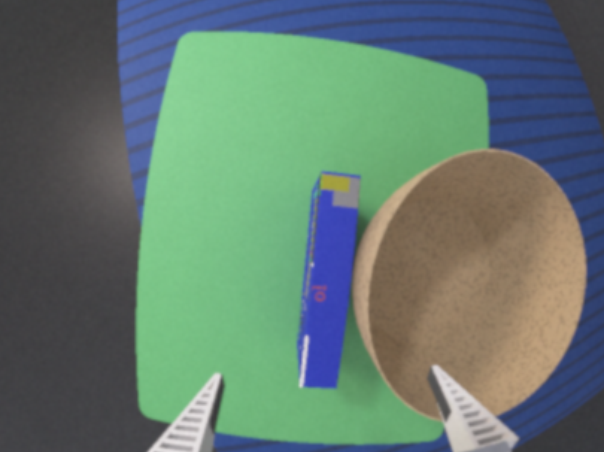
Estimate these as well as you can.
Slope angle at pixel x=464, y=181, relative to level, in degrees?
About 77 deg.
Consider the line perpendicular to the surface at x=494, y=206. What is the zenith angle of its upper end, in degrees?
About 74 deg.
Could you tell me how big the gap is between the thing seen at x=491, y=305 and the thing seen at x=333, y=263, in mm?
About 5 millimetres.
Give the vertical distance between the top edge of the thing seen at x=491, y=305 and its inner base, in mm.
About 139 millimetres.
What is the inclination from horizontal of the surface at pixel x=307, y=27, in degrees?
About 0 deg.
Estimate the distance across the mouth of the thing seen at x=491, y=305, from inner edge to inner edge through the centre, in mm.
About 224 millimetres.
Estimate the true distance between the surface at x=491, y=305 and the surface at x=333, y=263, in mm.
About 242 millimetres.
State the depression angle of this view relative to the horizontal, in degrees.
About 87 deg.
